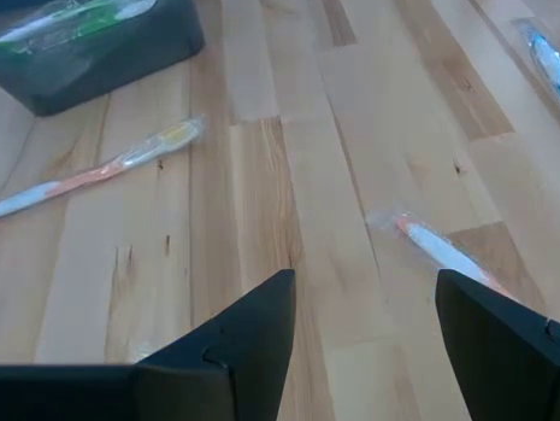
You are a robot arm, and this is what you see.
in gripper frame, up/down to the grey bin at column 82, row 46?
8.2cm up.

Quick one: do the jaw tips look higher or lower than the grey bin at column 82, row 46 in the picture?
Lower.

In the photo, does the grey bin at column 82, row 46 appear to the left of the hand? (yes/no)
Yes.

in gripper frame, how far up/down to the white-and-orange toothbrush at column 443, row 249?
4.7cm down.

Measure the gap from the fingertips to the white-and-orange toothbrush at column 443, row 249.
14.9cm.

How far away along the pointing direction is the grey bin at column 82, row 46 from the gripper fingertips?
27.4cm.

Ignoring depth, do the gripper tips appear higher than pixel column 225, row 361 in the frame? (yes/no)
Yes.

